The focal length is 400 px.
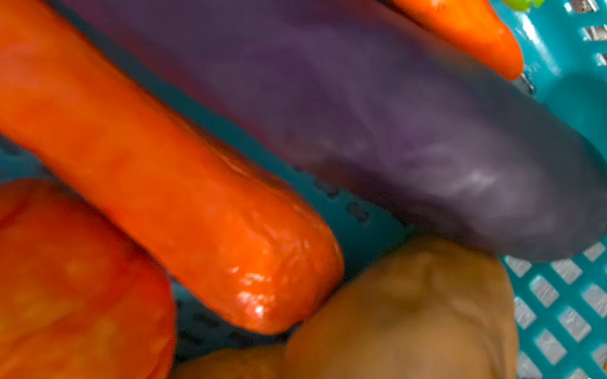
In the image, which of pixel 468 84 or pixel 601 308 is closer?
pixel 468 84

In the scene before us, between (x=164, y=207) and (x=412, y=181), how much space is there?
0.185ft

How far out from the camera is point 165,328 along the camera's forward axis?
10.8 cm

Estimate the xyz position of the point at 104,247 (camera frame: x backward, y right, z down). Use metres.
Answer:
(-0.100, -0.043, 0.012)

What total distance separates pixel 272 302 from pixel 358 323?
24mm

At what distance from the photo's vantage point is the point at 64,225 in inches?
3.91

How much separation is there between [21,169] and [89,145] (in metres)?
0.044

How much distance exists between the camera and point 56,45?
3.71 inches

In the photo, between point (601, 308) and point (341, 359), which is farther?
point (601, 308)

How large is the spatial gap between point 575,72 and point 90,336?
15.5 centimetres

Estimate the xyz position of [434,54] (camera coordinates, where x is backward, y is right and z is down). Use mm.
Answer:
(-87, 30, -29)

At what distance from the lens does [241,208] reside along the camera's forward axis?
0.334 feet

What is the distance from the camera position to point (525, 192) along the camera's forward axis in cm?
8.7

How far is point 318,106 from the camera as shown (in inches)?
3.29

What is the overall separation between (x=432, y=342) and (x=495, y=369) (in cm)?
1.8

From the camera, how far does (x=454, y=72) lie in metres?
0.085

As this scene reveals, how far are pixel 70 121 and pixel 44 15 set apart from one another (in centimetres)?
2.2

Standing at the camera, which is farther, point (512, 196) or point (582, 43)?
point (582, 43)

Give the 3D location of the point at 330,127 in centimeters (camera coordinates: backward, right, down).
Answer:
(-8.5, 0.6, -1.2)

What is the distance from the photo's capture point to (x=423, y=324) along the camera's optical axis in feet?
0.290

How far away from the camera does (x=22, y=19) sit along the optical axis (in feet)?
0.303
